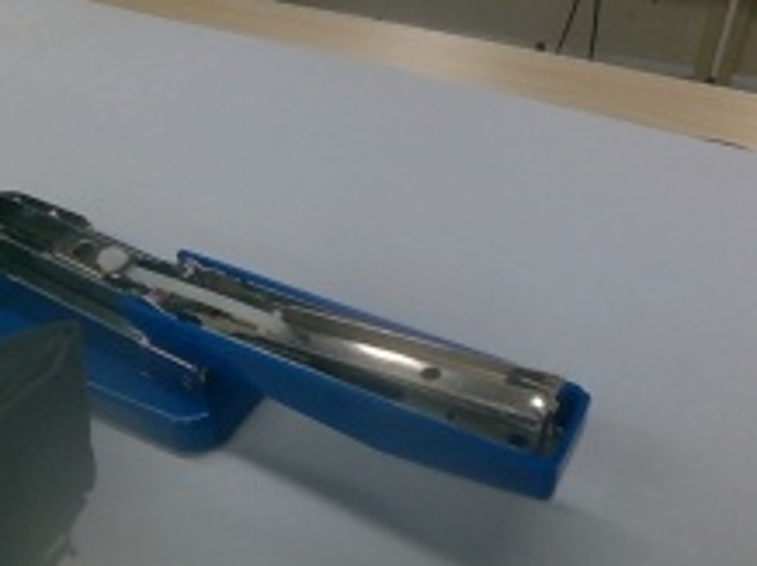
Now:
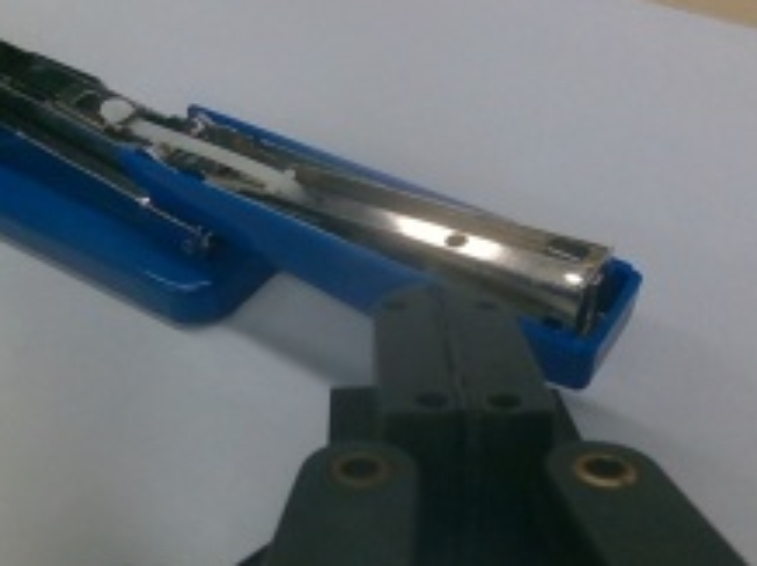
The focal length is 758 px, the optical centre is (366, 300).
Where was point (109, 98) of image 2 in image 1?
[105, 247]
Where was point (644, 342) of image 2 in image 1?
[597, 439]
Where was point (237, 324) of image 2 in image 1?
[234, 448]
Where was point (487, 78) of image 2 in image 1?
[438, 192]
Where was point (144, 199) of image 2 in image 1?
[142, 340]
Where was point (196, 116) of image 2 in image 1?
[185, 261]
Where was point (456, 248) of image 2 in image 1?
[431, 380]
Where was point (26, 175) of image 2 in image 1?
[25, 316]
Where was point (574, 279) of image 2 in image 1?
[535, 404]
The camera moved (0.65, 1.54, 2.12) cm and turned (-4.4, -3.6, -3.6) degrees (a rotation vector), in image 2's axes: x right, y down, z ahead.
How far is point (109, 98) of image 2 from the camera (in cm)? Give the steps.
Match in image 1: (105, 247)
Lens distortion: small
Without the rotation = (105, 247) rotated by (4.4, 3.6, 3.6) degrees = (161, 175)
Shift in y = 175 - 98 = 77 px
Pixels from centre = 175 - 300 = -125 px
Depth = (focal length × move down - pixels from centre × move ahead) / shift = (758 × 1.54 - (-125) × 2.12) / 77 = (1167.32 - (-265)) / 77 = 1432.32 / 77 = 18.6 cm
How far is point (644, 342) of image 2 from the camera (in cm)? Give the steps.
Match in image 1: (597, 439)
Lens distortion: small
Without the rotation = (597, 439) rotated by (4.4, 3.6, 3.6) degrees = (639, 398)
Shift in y = 398 - 342 = 56 px
Pixels from centre = 398 - 300 = 98 px
Depth = (focal length × move down - pixels from centre × move ahead) / shift = (758 × 1.54 - 98 × 2.12) / 56 = (1167.32 - 207.76) / 56 = 959.56 / 56 = 17.1 cm
